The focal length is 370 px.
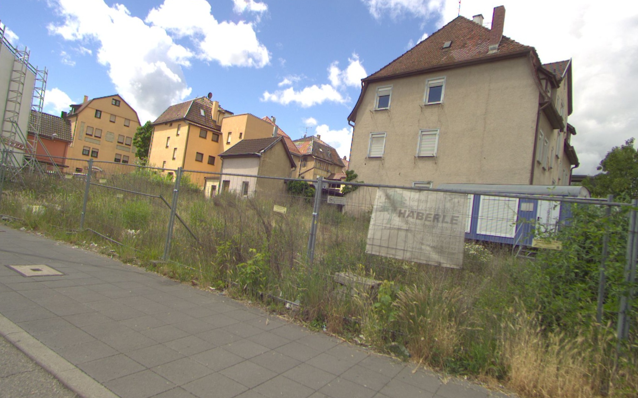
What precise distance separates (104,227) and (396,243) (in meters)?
7.70

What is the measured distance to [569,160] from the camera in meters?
26.7

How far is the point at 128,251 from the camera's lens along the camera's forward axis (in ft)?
23.9

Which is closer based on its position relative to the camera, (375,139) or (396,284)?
(396,284)

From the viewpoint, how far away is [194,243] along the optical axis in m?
8.34

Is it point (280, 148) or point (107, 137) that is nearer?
point (280, 148)

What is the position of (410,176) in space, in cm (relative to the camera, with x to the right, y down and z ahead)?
(534, -124, 2157)

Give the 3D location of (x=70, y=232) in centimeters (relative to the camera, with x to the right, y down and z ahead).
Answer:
(-627, 81, 902)

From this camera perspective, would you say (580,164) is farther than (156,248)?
Yes

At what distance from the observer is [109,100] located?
59.6m

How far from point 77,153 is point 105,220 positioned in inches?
2290

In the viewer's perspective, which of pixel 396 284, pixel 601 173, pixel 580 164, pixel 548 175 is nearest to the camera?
pixel 396 284

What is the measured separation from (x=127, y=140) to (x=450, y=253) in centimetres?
6822

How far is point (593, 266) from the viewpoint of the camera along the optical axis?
17.7ft

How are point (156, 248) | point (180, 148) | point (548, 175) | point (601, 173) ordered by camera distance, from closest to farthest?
point (156, 248) → point (548, 175) → point (601, 173) → point (180, 148)

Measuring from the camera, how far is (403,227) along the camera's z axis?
4659 millimetres

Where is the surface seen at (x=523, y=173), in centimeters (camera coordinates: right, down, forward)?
(977, -119, 1791)

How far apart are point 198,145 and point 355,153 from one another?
3031 centimetres

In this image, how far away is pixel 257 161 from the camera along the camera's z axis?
971 inches

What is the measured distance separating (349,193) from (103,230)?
16.8 m

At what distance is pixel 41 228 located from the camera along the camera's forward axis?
9195 millimetres

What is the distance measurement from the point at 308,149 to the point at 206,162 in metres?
22.8

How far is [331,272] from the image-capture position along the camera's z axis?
20.9 ft
